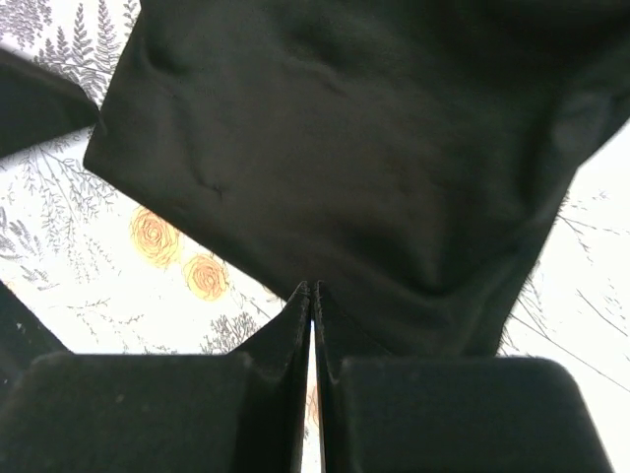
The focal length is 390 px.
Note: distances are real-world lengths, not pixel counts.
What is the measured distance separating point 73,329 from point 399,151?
0.804 feet

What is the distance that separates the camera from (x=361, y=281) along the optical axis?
173 millimetres

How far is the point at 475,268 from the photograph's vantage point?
155 mm

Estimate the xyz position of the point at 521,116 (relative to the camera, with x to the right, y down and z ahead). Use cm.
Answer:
(7.1, -4.3, 13.3)

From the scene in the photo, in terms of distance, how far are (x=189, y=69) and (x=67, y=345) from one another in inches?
8.13

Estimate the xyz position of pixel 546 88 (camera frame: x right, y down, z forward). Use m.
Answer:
(0.077, -0.051, 0.128)

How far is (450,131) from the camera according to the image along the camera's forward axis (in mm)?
144

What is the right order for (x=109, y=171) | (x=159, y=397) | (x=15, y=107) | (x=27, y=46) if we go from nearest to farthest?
1. (x=159, y=397)
2. (x=15, y=107)
3. (x=109, y=171)
4. (x=27, y=46)

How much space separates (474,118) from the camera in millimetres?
139

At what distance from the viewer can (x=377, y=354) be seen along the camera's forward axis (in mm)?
83

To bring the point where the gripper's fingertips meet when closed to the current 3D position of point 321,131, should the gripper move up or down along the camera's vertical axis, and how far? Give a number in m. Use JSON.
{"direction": "up", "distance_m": 0.066}

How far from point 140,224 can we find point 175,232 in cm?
2.6

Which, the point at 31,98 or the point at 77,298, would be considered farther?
the point at 77,298

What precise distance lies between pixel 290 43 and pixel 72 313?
22.5 centimetres

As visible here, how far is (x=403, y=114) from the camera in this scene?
0.15 m

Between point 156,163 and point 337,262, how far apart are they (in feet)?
0.35

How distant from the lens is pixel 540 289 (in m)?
0.16

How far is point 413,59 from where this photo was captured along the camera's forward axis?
142 mm

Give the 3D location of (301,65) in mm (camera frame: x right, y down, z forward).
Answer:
(-6, -75, 164)

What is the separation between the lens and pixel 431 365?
0.03 meters

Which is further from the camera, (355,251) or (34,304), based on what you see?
(34,304)

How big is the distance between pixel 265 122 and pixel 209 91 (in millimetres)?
36

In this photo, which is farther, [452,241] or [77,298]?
[77,298]

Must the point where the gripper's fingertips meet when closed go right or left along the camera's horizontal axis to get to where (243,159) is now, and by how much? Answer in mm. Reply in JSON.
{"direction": "left", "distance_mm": 32}

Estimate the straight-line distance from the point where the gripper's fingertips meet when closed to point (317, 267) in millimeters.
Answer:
29

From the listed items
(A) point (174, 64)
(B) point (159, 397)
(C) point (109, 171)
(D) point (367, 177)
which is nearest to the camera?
(B) point (159, 397)

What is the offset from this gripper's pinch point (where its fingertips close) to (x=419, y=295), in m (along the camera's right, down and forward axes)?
(0.046, 0.004, 0.016)
